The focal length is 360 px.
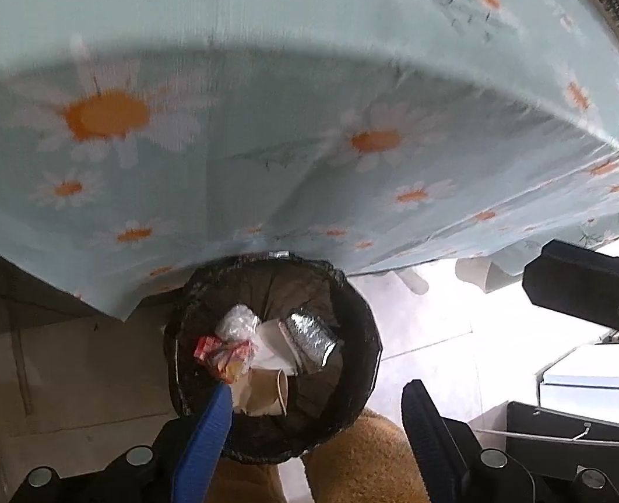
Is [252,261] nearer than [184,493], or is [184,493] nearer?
[184,493]

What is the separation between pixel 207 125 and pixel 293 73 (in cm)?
3.5

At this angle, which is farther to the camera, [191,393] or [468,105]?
[191,393]

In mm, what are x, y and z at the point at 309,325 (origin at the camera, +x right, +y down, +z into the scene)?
(0, 95, 460)

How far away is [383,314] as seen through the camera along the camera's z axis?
1.06 metres

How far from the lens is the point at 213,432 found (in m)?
0.09

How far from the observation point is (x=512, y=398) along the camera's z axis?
46.78 inches

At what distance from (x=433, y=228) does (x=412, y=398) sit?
26.9cm

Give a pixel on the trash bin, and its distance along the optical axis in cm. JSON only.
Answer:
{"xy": [271, 358], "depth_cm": 46.9}

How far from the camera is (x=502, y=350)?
121.5 cm

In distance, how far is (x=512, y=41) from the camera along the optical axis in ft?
0.41

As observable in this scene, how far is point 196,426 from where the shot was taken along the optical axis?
8.6cm

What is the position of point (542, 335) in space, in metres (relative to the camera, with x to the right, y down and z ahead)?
(1.040, 0.344, 1.332)

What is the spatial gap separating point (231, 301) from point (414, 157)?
339 mm

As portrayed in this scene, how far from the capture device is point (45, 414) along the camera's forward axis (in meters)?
0.65

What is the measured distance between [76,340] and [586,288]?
36.82 inches

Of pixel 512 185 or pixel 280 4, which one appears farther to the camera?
pixel 512 185

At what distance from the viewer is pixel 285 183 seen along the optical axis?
0.18 m
